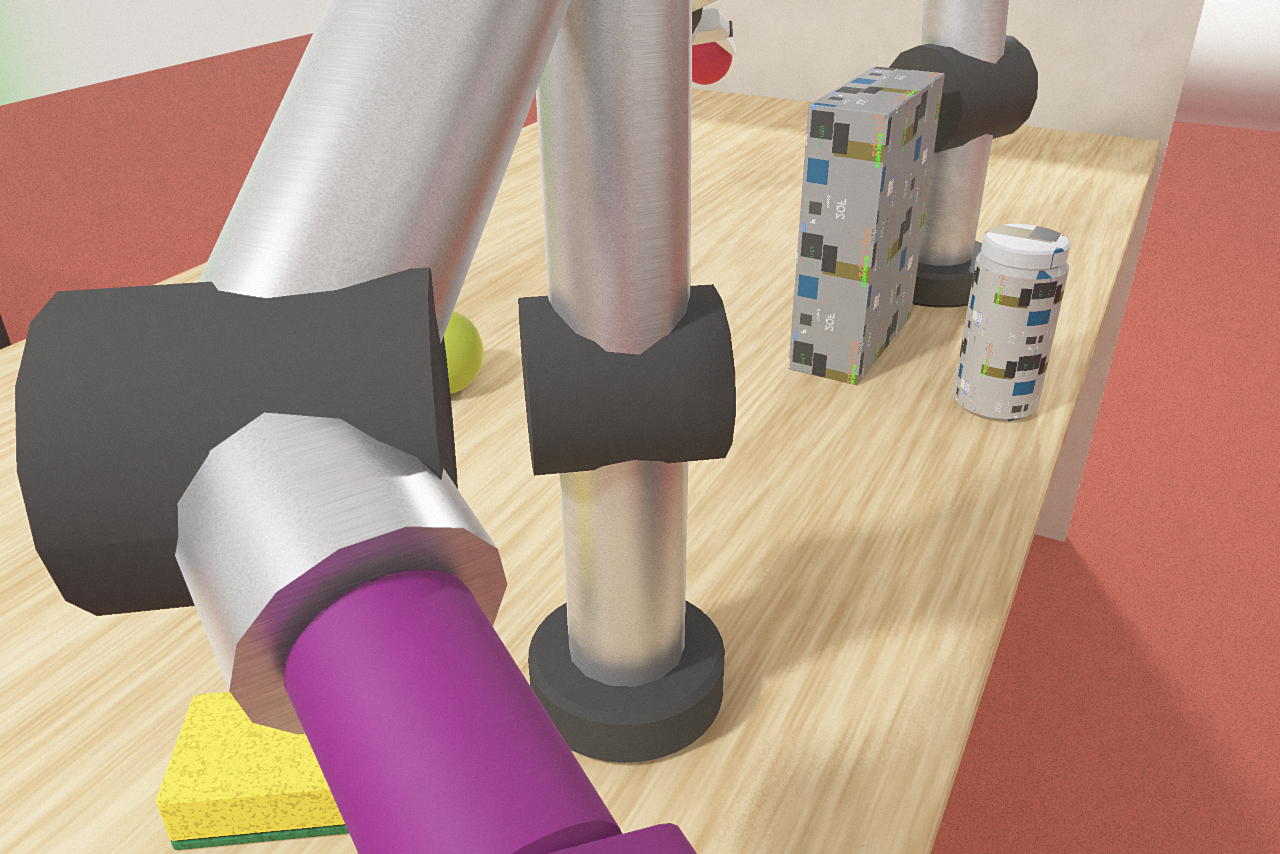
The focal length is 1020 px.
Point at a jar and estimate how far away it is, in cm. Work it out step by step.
Location: (1011, 321)
Edges: (991, 419), (1030, 225)
Apparent span = √((1030 - 991)² + (419 - 225)²) = 198 px
Real span ≈ 15.2 cm
Depth = focal length × real span / apparent span = 1020 × 15.2 / 198 = 78.3 cm
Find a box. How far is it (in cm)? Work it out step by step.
Location: (861, 219)
Edges: (835, 380), (879, 67)
Apparent span = √((879 - 835)² + (380 - 67)²) = 316 px
Real span ≈ 26.7 cm
Depth = focal length × real span / apparent span = 1020 × 26.7 / 316 = 86.2 cm
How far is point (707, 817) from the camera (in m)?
0.50
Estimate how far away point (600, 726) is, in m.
0.51
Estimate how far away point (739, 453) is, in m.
0.78
